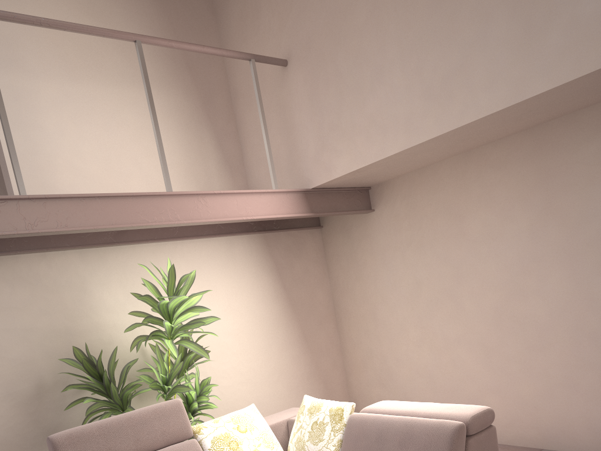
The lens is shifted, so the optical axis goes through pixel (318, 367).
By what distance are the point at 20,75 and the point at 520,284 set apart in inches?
147

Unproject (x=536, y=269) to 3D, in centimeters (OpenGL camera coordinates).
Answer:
(151, 68, -368)

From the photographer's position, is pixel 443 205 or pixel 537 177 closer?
pixel 537 177

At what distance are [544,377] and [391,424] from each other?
1548 millimetres

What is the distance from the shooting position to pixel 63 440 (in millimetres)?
2848

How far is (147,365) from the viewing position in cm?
408

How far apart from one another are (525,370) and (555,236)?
971mm

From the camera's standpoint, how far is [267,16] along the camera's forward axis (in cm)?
411

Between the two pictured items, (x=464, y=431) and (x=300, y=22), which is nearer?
(x=464, y=431)

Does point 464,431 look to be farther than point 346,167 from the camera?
No

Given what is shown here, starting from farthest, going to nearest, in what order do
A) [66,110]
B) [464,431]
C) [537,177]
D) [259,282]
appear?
[259,282] → [66,110] → [537,177] → [464,431]

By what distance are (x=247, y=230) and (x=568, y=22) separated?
2803mm

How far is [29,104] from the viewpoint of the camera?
365cm

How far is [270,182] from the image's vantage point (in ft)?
14.9

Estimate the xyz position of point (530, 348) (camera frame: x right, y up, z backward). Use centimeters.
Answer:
(153, 14, -385)

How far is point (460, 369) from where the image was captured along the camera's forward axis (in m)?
4.35

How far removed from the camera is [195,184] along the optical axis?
445 centimetres

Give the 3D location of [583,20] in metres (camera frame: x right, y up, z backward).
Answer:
(1.26, 1.65, -2.53)

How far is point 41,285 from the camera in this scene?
361cm

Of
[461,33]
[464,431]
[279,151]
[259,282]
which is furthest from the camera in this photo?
[259,282]

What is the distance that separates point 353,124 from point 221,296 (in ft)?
5.62

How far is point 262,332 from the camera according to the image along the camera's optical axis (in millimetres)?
4760

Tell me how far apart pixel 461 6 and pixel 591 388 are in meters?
2.47
